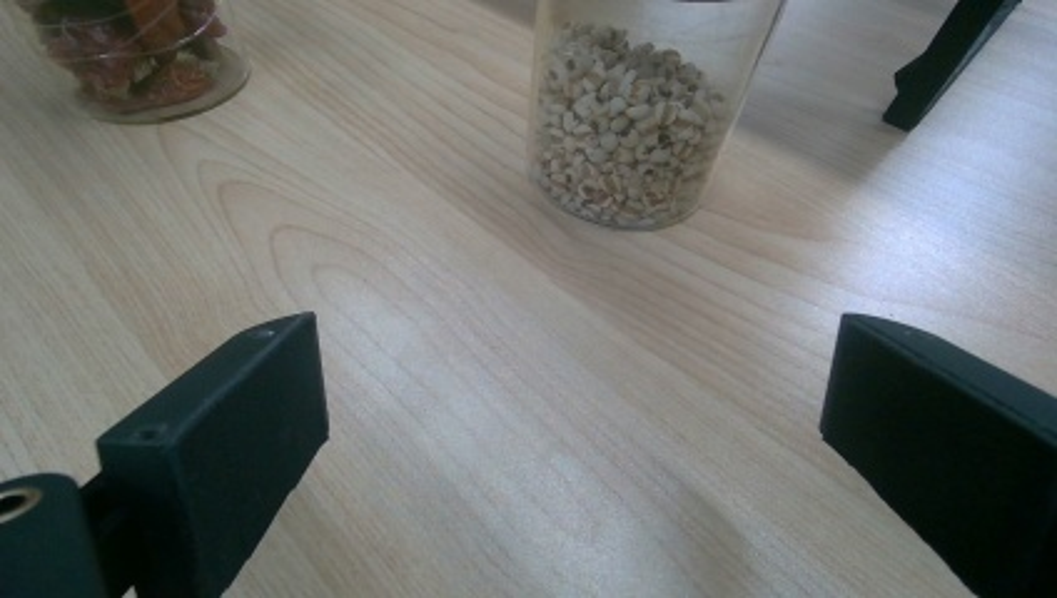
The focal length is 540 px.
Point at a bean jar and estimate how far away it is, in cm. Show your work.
Position in the image: (636, 118)
Opposite edges: (529, 114), (736, 114)
Span in pixels = 736 - 529 = 207 px
True span ≈ 7.3 cm
Depth = focal length · true span / span in pixels = 540 · 7.3 / 207 = 19.0 cm
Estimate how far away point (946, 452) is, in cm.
7.4
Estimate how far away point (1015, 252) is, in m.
0.21
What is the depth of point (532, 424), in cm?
15.4
